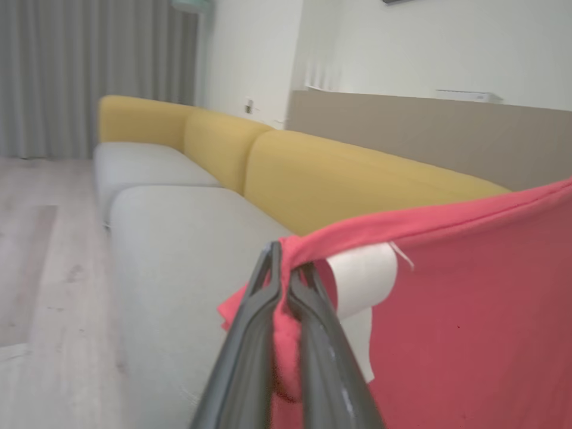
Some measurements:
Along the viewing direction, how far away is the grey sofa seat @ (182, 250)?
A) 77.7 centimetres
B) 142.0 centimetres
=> A
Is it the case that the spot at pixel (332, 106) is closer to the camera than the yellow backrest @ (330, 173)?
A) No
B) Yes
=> A
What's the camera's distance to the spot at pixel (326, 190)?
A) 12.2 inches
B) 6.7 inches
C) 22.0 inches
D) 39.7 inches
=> D
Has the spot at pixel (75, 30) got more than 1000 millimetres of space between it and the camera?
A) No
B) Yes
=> B
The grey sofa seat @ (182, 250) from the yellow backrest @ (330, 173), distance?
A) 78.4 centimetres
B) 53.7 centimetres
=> B
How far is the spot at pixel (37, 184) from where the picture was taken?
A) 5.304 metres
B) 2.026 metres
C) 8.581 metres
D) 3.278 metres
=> B
